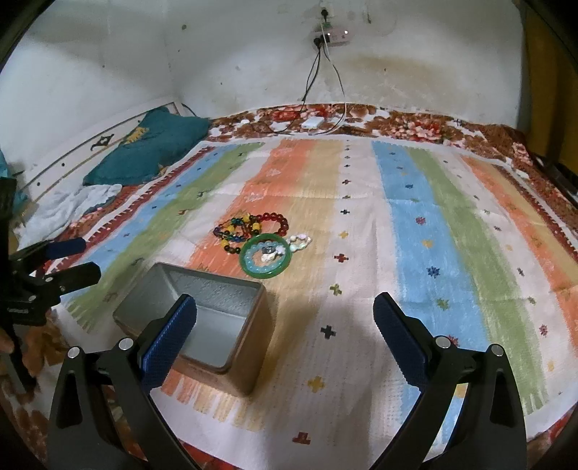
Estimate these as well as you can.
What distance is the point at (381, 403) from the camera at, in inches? About 5.6 inches
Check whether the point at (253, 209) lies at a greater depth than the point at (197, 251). Yep
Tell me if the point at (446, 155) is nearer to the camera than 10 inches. Nope
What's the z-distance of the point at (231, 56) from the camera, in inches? About 34.5 inches
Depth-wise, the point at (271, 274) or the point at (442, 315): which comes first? The point at (442, 315)
